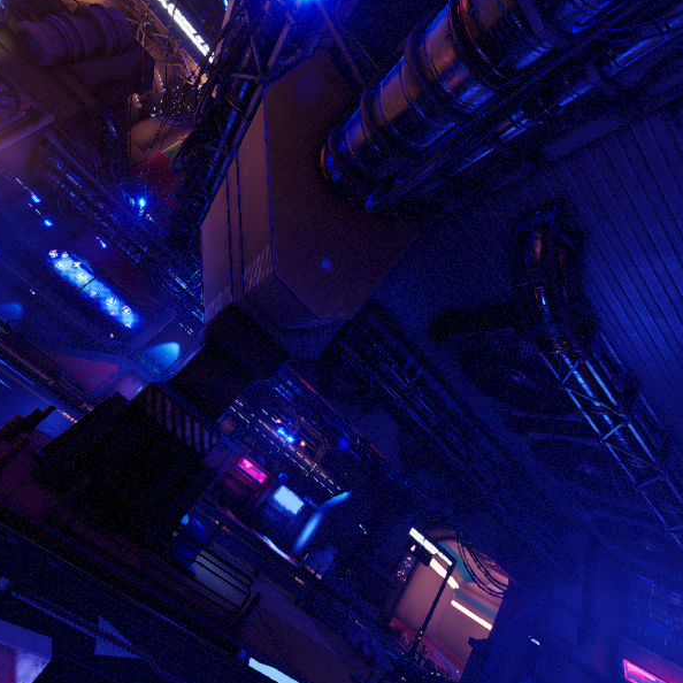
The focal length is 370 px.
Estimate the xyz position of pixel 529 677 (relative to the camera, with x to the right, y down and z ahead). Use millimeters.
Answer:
(10868, 19498, 21582)

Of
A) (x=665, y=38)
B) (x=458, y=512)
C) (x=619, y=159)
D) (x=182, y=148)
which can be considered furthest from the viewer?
(x=458, y=512)

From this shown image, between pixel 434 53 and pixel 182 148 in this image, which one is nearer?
pixel 434 53

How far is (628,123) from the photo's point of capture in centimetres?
752

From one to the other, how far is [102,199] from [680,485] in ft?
118

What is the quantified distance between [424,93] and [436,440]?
578 inches

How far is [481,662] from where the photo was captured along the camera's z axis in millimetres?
25065

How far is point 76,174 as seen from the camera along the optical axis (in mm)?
26574

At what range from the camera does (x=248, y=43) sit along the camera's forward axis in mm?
12781

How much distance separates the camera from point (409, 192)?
1020 cm

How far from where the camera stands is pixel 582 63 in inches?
230

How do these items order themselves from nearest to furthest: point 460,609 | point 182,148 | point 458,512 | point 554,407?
point 554,407, point 182,148, point 458,512, point 460,609

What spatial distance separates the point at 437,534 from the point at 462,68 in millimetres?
42589

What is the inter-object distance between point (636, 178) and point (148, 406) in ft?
46.5

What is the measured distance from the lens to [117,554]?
29.3 feet

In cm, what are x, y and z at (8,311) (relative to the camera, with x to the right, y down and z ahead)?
(-3045, -278, 3293)

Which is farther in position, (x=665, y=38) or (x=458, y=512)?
(x=458, y=512)

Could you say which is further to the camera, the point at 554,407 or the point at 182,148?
the point at 182,148

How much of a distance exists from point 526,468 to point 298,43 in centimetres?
2401

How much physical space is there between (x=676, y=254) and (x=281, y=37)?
12829mm

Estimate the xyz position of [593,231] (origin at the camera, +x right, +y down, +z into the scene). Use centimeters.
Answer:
(639, -278, 948)

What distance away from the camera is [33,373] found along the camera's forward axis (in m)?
24.0

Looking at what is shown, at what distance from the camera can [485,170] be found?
9415 millimetres
